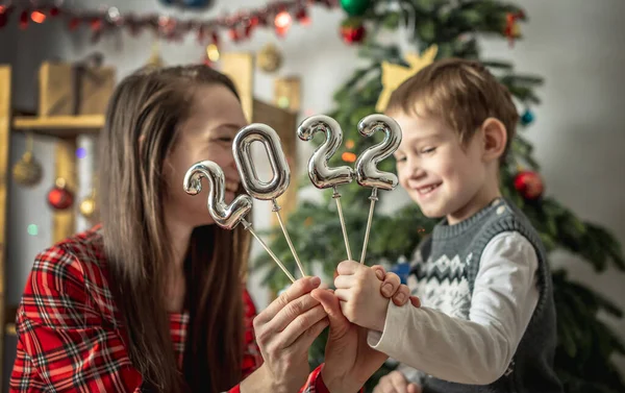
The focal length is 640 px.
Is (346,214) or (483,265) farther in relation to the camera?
(346,214)

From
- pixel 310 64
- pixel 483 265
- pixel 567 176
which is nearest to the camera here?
pixel 483 265

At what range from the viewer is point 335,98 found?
190 cm

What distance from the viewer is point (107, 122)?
1.19 m

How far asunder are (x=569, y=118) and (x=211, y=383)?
1.76 metres

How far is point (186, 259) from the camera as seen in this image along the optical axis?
1311 millimetres

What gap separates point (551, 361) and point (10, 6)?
223 centimetres

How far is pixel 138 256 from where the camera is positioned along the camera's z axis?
111 centimetres

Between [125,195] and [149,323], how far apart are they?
23 centimetres

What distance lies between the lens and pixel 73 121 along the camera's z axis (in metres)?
2.34

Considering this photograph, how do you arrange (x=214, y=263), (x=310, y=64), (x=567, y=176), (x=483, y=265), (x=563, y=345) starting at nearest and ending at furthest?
1. (x=483, y=265)
2. (x=214, y=263)
3. (x=563, y=345)
4. (x=567, y=176)
5. (x=310, y=64)

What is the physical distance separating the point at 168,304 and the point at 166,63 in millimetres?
1992

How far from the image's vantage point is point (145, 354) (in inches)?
42.1

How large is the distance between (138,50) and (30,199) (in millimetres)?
861

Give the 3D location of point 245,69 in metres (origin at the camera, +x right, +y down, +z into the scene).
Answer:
(-0.22, -0.41, 2.05)

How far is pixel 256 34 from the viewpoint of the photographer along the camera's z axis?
9.62 feet

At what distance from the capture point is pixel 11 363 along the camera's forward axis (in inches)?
112

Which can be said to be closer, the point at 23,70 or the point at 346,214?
the point at 346,214

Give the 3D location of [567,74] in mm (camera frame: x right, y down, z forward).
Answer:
(960, -459, 2400)

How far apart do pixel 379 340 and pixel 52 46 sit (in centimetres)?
279

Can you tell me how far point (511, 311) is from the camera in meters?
0.92

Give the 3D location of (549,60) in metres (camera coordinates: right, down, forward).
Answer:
(0.90, -0.51, 2.42)

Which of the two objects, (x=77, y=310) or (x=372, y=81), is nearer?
(x=77, y=310)
